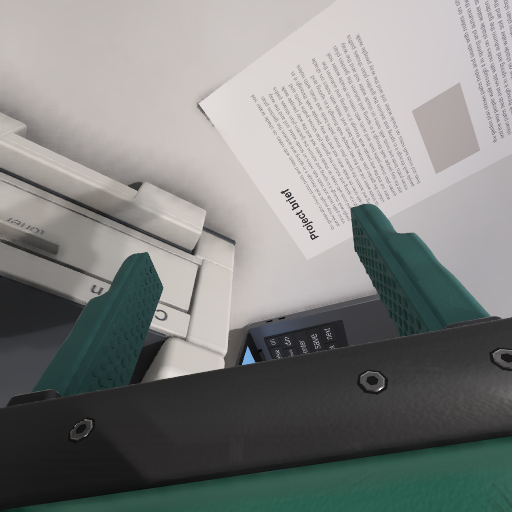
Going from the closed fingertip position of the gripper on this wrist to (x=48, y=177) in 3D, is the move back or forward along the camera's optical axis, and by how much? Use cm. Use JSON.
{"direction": "forward", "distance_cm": 14.7}

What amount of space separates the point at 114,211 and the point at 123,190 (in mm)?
21

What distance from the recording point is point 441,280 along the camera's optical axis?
9.2cm

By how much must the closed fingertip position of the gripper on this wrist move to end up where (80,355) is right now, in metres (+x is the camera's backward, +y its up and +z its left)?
(0.053, -0.031, 0.047)

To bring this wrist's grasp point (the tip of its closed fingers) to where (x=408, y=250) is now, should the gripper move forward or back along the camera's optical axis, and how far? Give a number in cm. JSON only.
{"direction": "back", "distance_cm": 4.6}

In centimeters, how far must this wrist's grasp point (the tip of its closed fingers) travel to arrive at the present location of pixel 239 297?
31.0

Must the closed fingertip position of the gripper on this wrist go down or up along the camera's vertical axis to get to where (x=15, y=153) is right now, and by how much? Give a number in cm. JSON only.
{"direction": "up", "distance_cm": 8.1}

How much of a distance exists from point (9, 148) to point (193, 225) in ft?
0.521

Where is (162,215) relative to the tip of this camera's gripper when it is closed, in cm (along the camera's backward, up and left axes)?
(-16.9, 3.4, 8.3)

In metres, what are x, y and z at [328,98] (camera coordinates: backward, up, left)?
(-0.328, 0.145, -0.067)

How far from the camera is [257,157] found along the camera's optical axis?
35.7 cm

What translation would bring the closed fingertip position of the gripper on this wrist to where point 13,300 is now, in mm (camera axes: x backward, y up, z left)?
(-81, -32, 157)

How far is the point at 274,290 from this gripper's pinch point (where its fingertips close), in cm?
30.3

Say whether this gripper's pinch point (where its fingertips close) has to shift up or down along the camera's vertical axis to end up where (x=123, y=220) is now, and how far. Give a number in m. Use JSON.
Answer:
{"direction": "up", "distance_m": 0.030}

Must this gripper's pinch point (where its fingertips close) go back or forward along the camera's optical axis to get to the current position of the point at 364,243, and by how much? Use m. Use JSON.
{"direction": "back", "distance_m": 0.026}

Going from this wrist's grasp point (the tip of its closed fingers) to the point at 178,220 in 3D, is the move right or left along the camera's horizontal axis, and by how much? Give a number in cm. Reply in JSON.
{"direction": "left", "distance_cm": 7.0}

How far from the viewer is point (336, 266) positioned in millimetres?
432

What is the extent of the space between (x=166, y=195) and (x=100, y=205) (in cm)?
6.4

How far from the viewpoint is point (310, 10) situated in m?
0.291

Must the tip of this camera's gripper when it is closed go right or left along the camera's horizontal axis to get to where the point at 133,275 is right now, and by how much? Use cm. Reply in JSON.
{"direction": "left", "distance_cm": 4.5}
